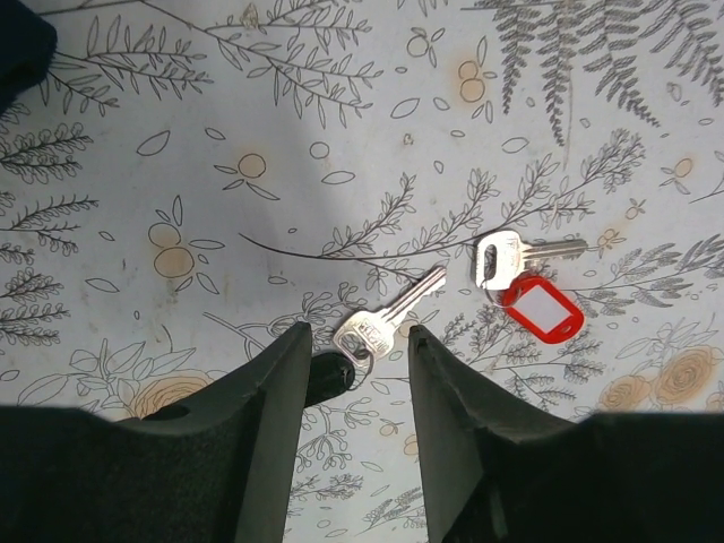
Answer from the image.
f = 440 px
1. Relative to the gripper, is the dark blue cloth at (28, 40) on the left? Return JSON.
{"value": true}
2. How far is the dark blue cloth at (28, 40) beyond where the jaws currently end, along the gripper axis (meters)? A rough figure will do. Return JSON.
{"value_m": 0.03}
